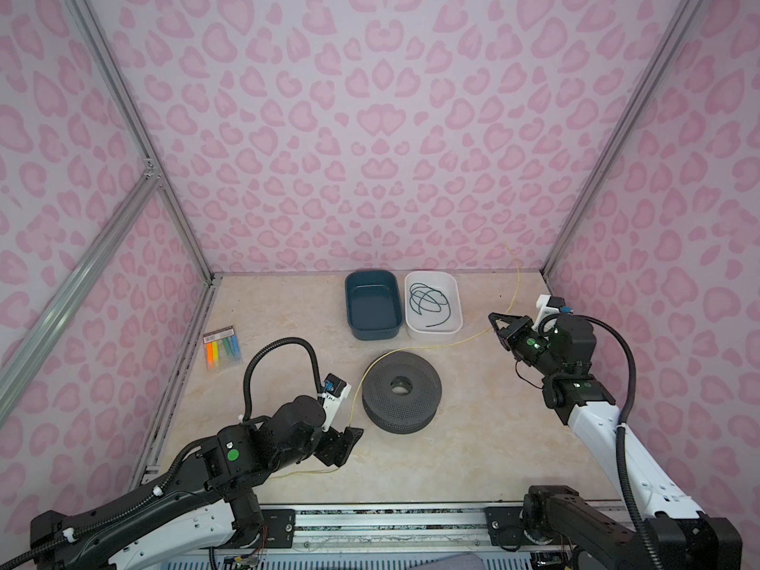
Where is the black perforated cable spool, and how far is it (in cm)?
(406, 404), 86.0 cm
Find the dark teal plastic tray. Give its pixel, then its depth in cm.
(375, 296), 117.1 cm
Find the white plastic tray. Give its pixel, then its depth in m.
(433, 308), 1.124 m
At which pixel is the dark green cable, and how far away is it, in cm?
(447, 300), 115.2 cm
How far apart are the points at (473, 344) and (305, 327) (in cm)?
50.9
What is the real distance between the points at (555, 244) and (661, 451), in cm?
65.0
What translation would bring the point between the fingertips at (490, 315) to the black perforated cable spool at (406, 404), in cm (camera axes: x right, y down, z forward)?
-18.2, 21.8, 6.1
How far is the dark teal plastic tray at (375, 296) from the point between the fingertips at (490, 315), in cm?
44.7
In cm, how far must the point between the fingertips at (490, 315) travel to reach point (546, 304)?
11.5
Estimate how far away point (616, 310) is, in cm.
95.4
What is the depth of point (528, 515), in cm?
67.4
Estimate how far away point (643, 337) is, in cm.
86.7
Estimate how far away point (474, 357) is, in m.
1.025
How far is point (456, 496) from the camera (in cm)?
79.6
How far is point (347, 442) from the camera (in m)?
0.624
